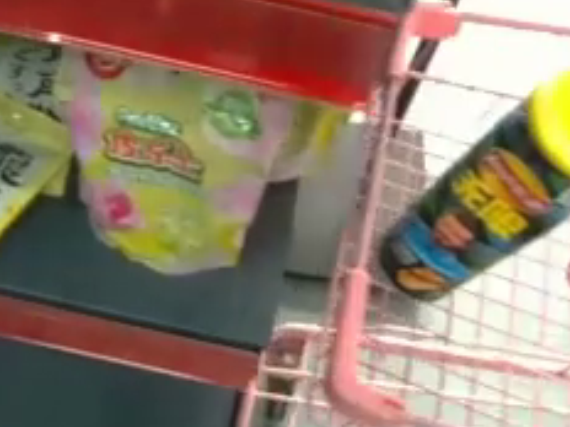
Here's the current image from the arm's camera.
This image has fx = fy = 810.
I want to know how far the point at column 315, row 79 is from the point at column 443, row 273. I need it in centimeters. Format: JSON
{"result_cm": 28.4}
I want to know how far the point at column 202, row 200 is from the point at column 74, row 411. I need it in centimeters. Format: JSON
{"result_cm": 51.7}
I want to know how far the point at column 128, row 155 is from the point at column 146, row 315. I need it in centimeters. Format: JSON
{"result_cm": 14.7}
How far away does the point at column 315, row 79 sit from the point where this was shot (centimeters)? Format: JSON
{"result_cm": 30.9}
